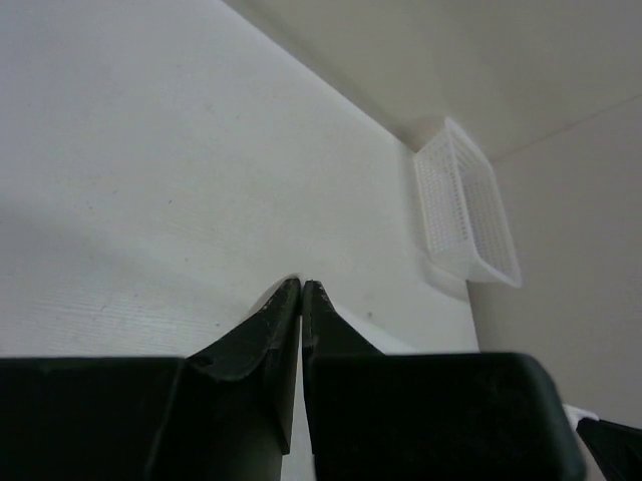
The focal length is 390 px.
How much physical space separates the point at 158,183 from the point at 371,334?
0.359m

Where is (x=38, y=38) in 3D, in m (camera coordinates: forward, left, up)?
(0.362, 0.258, 0.195)

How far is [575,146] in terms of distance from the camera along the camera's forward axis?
2.815 ft

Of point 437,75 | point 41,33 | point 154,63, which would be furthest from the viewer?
point 437,75

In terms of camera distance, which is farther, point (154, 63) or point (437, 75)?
point (437, 75)

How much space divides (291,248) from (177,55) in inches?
10.94

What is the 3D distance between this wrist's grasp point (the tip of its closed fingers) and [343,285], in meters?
0.424

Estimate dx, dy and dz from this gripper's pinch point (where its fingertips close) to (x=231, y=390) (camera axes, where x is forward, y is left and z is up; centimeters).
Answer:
(-10.5, 0.5, 0.0)

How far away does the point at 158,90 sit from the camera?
1.450ft

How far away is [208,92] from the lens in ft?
1.628

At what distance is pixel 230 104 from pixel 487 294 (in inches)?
28.12

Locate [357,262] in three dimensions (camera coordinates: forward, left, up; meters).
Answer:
(0.612, -0.069, -0.025)

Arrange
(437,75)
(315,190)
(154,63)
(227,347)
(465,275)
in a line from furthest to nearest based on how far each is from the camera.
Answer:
(465,275) > (437,75) > (315,190) > (154,63) > (227,347)

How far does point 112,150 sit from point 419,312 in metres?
0.543

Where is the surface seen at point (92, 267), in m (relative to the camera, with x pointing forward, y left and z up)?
(0.333, 0.190, -0.018)

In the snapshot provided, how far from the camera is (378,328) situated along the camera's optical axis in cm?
59.5

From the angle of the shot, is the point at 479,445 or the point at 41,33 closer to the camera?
the point at 479,445

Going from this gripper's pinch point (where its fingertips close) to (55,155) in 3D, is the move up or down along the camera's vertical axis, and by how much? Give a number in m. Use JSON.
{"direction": "up", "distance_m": 0.096}

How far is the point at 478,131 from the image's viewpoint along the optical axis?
0.890 m

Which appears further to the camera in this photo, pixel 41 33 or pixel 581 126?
pixel 581 126

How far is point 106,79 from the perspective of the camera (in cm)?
39.9

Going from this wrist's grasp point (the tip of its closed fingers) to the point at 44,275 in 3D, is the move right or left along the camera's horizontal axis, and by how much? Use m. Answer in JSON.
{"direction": "left", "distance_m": 0.208}

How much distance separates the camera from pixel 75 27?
0.392 m

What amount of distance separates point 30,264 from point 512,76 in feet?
2.708

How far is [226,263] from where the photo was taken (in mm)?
433

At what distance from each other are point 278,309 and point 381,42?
68.8 cm

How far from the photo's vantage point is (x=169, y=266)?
1.258 ft
